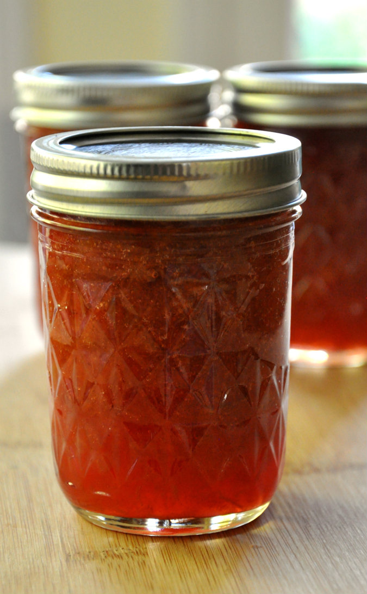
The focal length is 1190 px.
From the viewpoint of this photo, the mason jar at (168, 320) is 12 inches away.
Seen from the camera, the silver metal lid at (166, 172) lies at a depth of 12 inches.
Of the point at (117, 97) and the point at (181, 198), the one sitting further away is the point at (117, 97).
